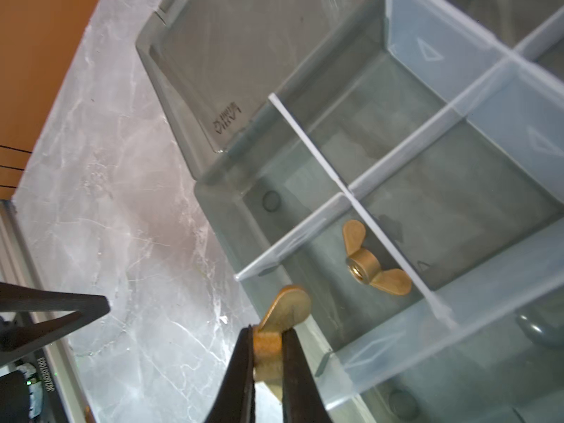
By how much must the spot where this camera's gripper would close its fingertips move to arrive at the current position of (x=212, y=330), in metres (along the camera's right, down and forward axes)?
(-0.052, 0.046, 0.104)

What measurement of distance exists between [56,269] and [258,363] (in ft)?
1.191

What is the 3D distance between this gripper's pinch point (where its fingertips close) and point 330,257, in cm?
8.0

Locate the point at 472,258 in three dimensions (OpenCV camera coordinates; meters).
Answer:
(0.102, 0.024, 0.135)

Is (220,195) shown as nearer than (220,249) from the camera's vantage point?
Yes

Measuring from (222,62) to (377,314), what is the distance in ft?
0.740

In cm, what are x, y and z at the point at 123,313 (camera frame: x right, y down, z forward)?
(-16.8, 10.0, 24.3)

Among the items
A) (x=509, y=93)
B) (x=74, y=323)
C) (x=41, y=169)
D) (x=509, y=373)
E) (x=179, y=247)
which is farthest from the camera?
(x=41, y=169)

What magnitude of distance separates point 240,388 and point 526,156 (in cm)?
15.5

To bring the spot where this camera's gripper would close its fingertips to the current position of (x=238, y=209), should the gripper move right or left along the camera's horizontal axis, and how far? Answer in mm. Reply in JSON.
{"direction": "left", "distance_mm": 28}

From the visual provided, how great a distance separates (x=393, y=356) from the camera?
102 mm

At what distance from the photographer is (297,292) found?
0.292 feet

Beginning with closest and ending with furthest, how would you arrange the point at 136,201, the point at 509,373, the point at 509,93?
the point at 509,93 → the point at 509,373 → the point at 136,201

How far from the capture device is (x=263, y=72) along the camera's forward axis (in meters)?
0.194

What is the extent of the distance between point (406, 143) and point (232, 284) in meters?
0.155

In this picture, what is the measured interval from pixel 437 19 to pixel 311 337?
175 millimetres

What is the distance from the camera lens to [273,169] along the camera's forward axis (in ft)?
0.598

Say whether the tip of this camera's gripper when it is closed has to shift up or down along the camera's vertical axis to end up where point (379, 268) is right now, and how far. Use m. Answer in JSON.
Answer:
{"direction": "up", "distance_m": 0.019}

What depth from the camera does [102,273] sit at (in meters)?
0.260

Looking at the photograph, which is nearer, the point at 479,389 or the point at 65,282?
the point at 479,389

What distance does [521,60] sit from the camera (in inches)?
3.39

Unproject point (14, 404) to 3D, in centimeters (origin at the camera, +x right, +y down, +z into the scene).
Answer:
(-30.8, 20.8, 26.0)

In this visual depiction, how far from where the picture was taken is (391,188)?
0.151 metres

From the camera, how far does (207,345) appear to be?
7.86 inches

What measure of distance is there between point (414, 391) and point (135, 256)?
255mm

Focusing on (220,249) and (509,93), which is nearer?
(509,93)

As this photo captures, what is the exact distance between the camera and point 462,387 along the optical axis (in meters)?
0.135
